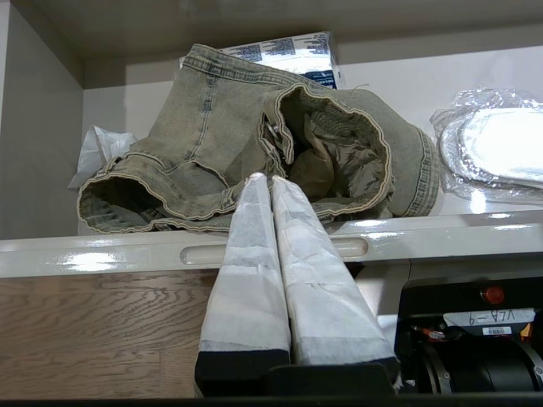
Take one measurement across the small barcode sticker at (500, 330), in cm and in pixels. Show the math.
Real span: about 4.1 cm
Edge pixels: (482, 331), (511, 330)
Span in the image = sqrt((511 - 482)^2 + (331 - 330)^2) = 29 px
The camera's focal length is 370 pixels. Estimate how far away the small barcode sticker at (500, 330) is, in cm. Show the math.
Depth = focal length * real span / span in the image = 370 * 4.1 / 29 = 52.3 cm
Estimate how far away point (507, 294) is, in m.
0.55
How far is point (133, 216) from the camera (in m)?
0.35
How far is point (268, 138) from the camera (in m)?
0.27
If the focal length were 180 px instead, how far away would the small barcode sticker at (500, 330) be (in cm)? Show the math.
Depth = focal length * real span / span in the image = 180 * 4.1 / 29 = 25.4 cm
